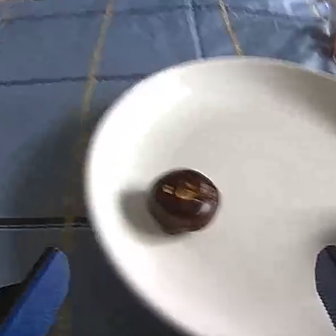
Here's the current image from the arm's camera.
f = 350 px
> Check whether the dark brown fruit @ (185, 200) measures more than 4 inches from side to side. True or false?
false
